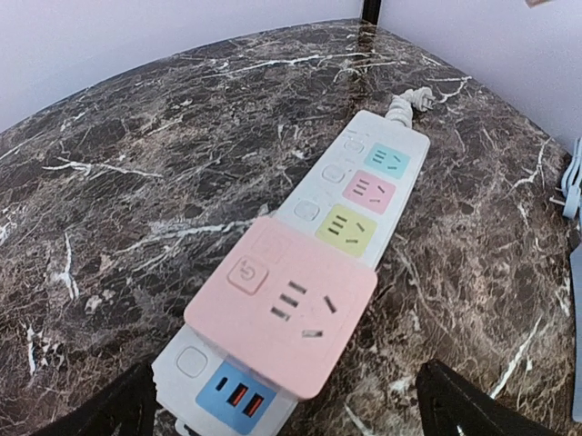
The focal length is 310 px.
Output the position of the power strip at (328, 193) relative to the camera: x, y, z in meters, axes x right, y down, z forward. (0.033, -0.019, 0.227)
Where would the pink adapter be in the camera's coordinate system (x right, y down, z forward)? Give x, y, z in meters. (0.000, 0.032, 0.115)
